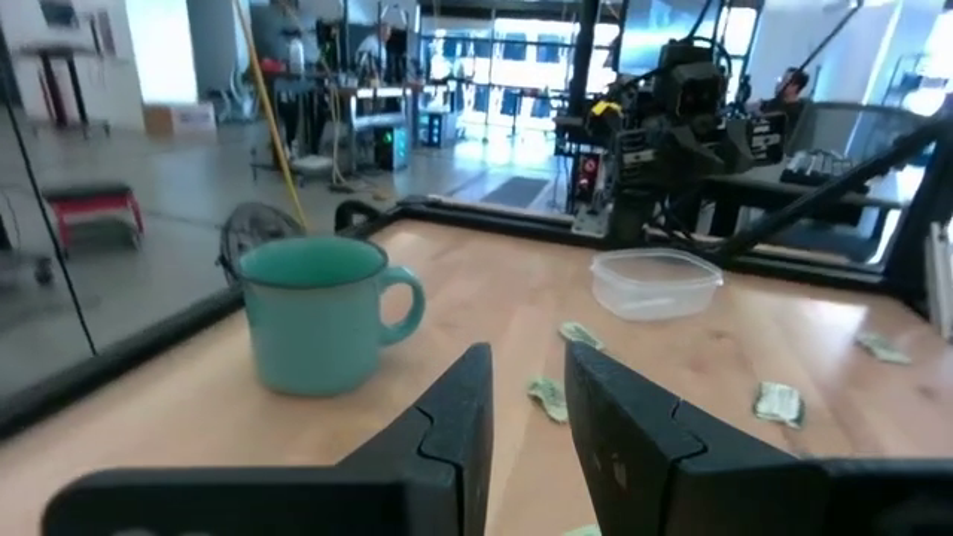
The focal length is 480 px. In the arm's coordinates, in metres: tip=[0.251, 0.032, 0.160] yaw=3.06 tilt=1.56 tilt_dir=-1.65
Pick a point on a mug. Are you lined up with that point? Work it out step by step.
Mug: pixel (335, 352)
Where the gripper would land if lowered vertically: below the picture
Error right in the picture ~ -0.103 m
Error up in the picture ~ 0.211 m
Picture right, in the arm's axes = (cos(yaw), sin(yaw)) = (cos(3.06), sin(3.06)) = (-0.997, 0.082)
Picture up, in the arm's axes = (-sin(yaw), cos(yaw)) = (-0.082, -0.997)
Move = error right * picture right + error up * picture up = -0.103 * (-0.997, 0.082) + 0.211 * (-0.082, -0.997) = (0.085, -0.219) m
Goal = tip + move = (0.251, 0.032) + (0.085, -0.219) = (0.336, -0.187) m
Distance to move = sqrt(0.085**2 + (-0.219)**2) = 0.235 m
Lined up (within 0.02 m)? 0.235 >= 0.02, so no
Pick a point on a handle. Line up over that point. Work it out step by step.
Handle: pixel (395, 276)
Where the gripper would land if lowered vertically: below the picture
Error right in the picture ~ -0.070 m
Error up in the picture ~ 0.269 m
Picture right, in the arm's axes = (cos(yaw), sin(yaw)) = (cos(3.06), sin(3.06)) = (-0.997, 0.082)
Picture up, in the arm's axes = (-sin(yaw), cos(yaw)) = (-0.082, -0.997)
Move = error right * picture right + error up * picture up = -0.070 * (-0.997, 0.082) + 0.269 * (-0.082, -0.997) = (0.048, -0.274) m
Goal = tip + move = (0.251, 0.032) + (0.048, -0.274) = (0.299, -0.242) m
Distance to move = sqrt(0.048**2 + (-0.274)**2) = 0.278 m
Lined up to begin with (within 0.02 m)? 0.278 >= 0.02, so no
